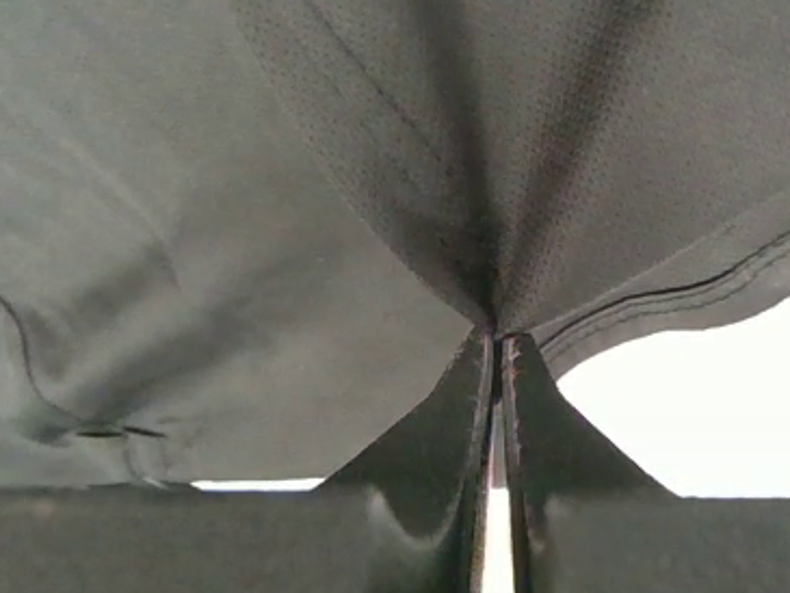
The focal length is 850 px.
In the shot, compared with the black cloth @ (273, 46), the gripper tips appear lower.
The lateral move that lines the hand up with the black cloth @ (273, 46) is 0.046 m to the left.
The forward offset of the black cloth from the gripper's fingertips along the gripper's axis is 0.057 m.
